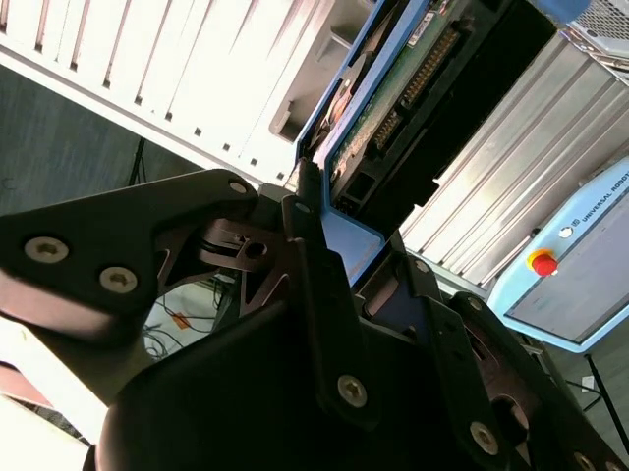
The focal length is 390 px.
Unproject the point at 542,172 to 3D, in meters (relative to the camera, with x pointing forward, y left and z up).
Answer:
(0.510, -0.302, 0.081)

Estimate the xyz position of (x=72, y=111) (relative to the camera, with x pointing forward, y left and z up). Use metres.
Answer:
(1.300, 0.815, 0.412)

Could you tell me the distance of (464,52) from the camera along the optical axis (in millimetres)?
108

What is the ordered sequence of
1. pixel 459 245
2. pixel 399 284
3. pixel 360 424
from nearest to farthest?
pixel 360 424, pixel 399 284, pixel 459 245

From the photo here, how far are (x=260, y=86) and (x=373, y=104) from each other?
36.4 centimetres

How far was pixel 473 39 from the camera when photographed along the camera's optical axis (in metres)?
0.11

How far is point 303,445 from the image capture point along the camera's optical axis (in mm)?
61

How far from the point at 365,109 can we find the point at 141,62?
412 millimetres

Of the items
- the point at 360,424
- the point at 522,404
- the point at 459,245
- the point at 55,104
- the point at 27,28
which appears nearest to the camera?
the point at 360,424

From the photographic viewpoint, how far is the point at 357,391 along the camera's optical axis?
6.8 centimetres

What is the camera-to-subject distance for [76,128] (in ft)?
4.37

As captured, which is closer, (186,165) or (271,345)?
(271,345)

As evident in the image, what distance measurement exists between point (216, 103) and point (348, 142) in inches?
14.86

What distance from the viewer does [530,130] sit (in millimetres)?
482

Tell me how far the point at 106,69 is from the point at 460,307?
498 mm

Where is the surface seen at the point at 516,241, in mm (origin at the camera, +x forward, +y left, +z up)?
(568, -298, -13)

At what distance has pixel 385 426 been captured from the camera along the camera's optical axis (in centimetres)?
7.0

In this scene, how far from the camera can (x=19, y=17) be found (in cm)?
43.1

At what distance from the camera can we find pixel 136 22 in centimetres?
43.1

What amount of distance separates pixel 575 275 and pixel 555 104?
25.3 cm

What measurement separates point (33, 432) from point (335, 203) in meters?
0.38

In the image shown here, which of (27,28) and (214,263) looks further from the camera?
(27,28)
